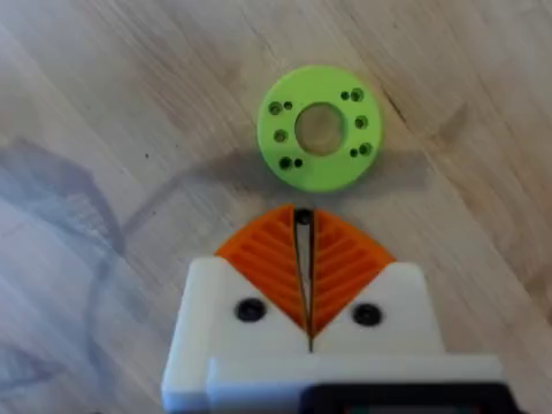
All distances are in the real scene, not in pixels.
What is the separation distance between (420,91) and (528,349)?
0.233m

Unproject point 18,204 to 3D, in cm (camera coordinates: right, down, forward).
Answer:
(-17.8, -0.2, 30.2)

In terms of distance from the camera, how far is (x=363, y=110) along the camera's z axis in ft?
0.948

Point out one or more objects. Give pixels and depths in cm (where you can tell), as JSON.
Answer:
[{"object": "lime-green disc", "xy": [319, 128], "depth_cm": 30.4}, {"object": "thin dark screw", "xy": [301, 221]}]

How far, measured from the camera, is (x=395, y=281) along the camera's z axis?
15.2cm

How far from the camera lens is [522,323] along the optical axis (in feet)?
1.113

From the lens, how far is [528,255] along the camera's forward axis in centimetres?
33.2

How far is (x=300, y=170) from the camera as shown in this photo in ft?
0.959

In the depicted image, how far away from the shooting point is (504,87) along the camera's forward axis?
31.3 centimetres

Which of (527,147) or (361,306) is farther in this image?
(527,147)

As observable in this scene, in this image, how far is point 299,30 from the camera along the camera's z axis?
0.298m

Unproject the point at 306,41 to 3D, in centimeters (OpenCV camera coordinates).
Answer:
(2.2, -11.8, 29.9)

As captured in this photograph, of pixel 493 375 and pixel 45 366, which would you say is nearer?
pixel 493 375

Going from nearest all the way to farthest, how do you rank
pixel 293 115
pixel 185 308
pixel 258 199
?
pixel 185 308 → pixel 293 115 → pixel 258 199

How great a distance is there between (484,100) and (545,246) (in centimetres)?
13.1

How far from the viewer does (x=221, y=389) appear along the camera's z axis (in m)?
0.105

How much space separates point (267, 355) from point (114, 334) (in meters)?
0.235

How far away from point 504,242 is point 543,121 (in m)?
0.100
